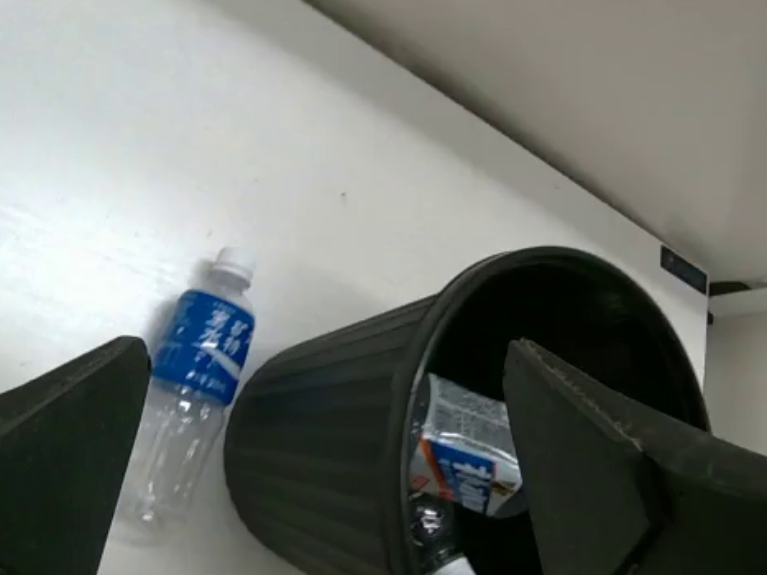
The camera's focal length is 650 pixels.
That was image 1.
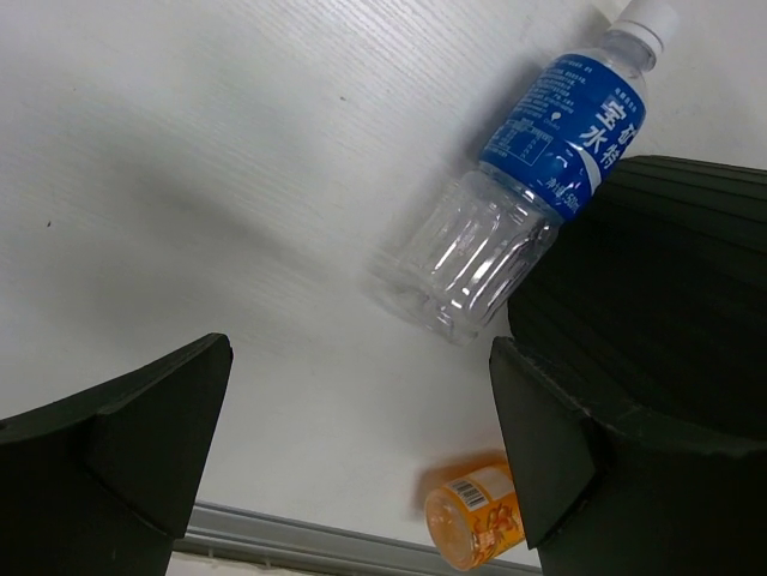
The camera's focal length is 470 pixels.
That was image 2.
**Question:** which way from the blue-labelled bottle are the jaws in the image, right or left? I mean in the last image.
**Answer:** left

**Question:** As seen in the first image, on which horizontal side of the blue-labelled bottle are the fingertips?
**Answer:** right

